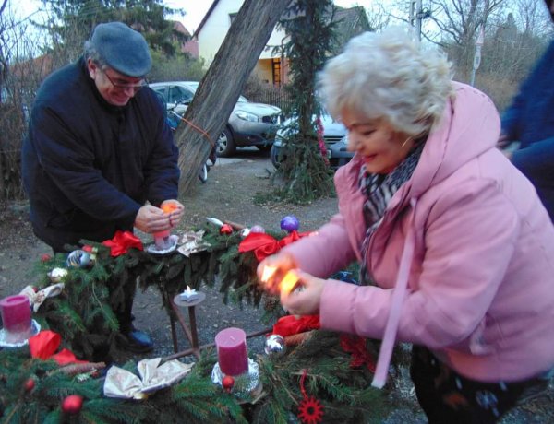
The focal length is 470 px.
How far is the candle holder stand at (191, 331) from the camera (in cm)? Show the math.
Opposite edges: (184, 291), (178, 353)
True span ≈ 32.1 cm
Span in pixels = sqrt((184 - 178)^2 + (353 - 291)^2) = 62 px
Distance from the camera = focal length * true span / span in pixels = 470 * 32.1 / 62 = 243.3 cm
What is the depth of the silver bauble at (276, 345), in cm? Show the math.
Opposite edges: (276, 334), (277, 357)
True span ≈ 8.7 cm
Span in pixels = sqrt((277 - 276)^2 + (357 - 334)^2) = 23 px
Distance from the camera = focal length * true span / span in pixels = 470 * 8.7 / 23 = 177.8 cm
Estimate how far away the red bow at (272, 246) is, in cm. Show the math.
Opposite edges: (238, 250), (310, 232)
True span ≈ 36.4 cm
Span in pixels = sqrt((310 - 238)^2 + (250 - 232)^2) = 74 px
Distance from the camera = focal length * true span / span in pixels = 470 * 36.4 / 74 = 231.2 cm
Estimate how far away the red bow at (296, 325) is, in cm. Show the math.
Opposite edges: (272, 330), (319, 318)
True span ≈ 20.1 cm
Span in pixels = sqrt((319 - 272)^2 + (330 - 318)^2) = 49 px
Distance from the camera = focal length * true span / span in pixels = 470 * 20.1 / 49 = 192.8 cm
